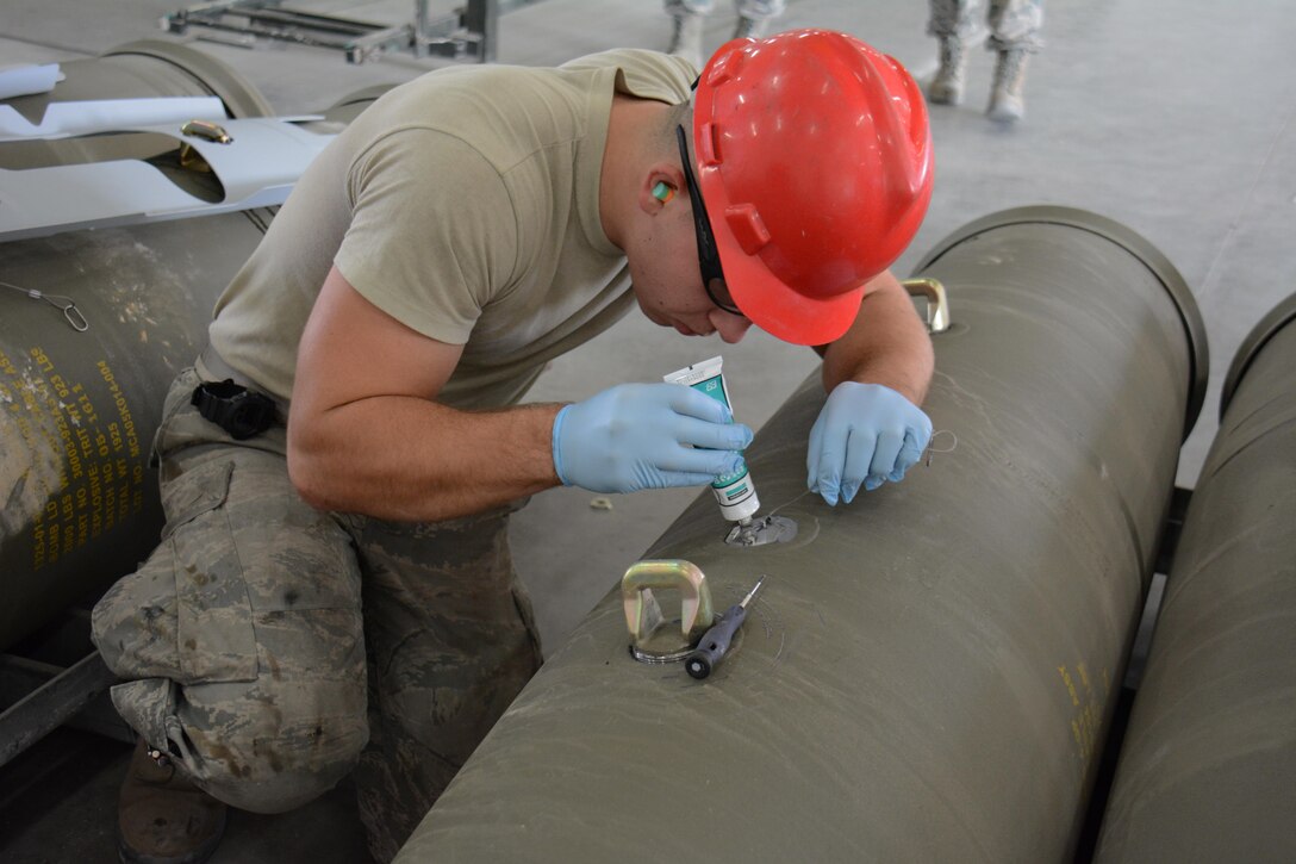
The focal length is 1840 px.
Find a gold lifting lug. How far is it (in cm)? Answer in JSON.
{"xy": [652, 616], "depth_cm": 138.5}
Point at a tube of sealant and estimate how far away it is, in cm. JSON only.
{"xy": [740, 479], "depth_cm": 151.3}
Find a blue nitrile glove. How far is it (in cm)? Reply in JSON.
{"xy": [647, 439], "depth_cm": 152.8}
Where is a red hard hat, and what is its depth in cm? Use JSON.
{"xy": [810, 175], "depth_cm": 150.1}
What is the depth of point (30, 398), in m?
1.824
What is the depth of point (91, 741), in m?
2.024
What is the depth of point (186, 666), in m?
1.672
